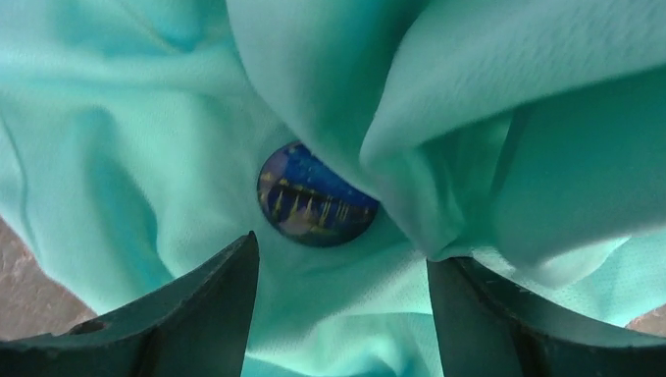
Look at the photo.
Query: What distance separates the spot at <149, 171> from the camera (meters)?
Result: The camera sees the spot at <149, 171> at a depth of 0.151 meters.
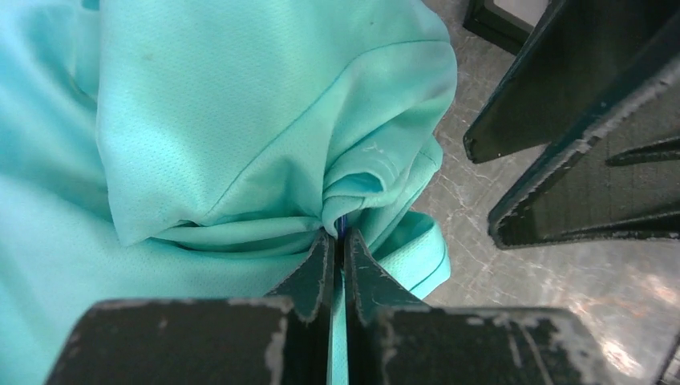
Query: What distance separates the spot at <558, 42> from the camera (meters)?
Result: The camera sees the spot at <558, 42> at a depth of 0.122 meters.
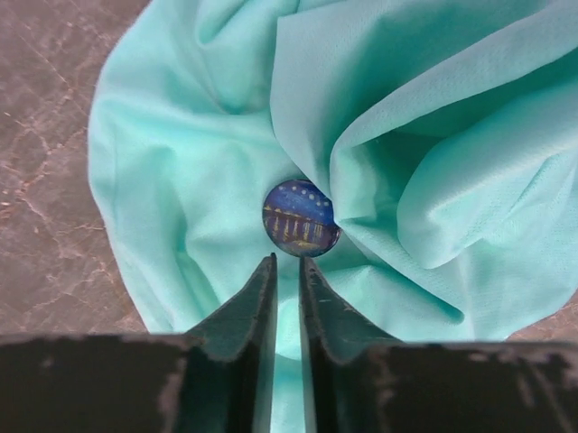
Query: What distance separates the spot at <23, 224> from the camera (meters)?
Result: The camera sees the spot at <23, 224> at a depth of 0.226 meters.
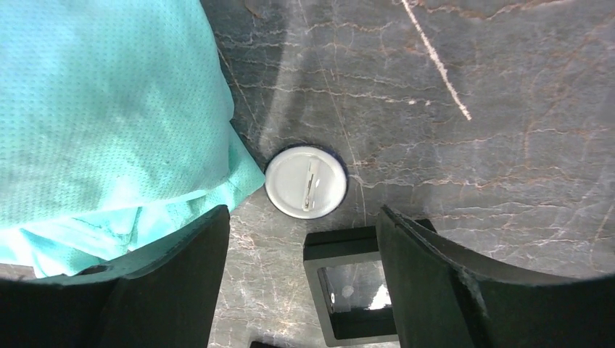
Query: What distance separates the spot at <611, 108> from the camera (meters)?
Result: The camera sees the spot at <611, 108> at a depth of 0.134 meters.
